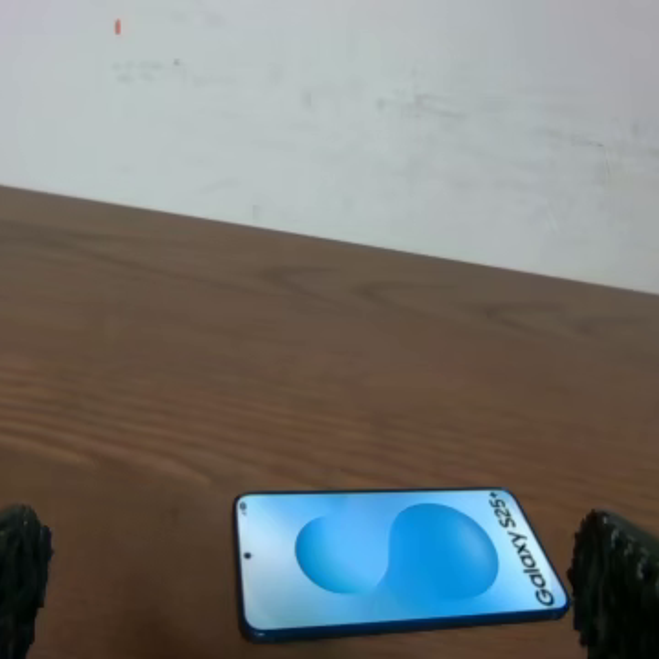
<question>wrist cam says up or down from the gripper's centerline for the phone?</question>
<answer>down</answer>
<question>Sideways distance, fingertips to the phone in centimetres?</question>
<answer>right: 2.7</answer>
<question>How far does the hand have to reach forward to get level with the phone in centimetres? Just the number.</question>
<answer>13.6</answer>
